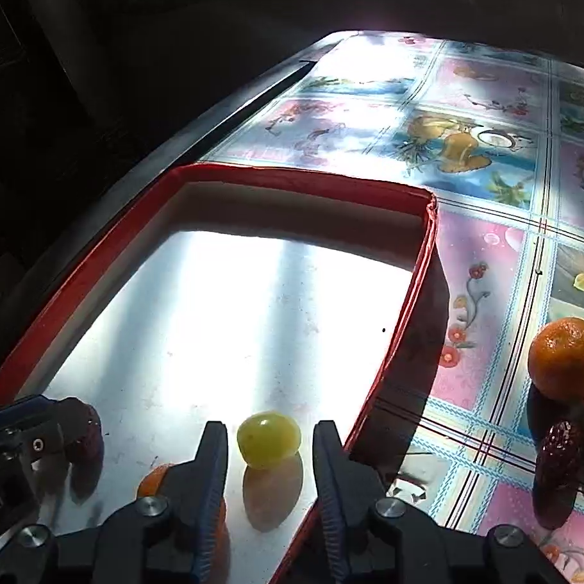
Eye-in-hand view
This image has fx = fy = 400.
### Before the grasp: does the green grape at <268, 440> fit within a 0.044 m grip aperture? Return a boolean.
true

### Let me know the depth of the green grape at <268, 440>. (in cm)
15.2

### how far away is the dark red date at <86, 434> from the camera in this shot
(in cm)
17.1

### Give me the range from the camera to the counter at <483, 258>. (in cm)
19.9

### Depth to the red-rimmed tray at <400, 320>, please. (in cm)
15.5

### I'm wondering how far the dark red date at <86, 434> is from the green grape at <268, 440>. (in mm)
89

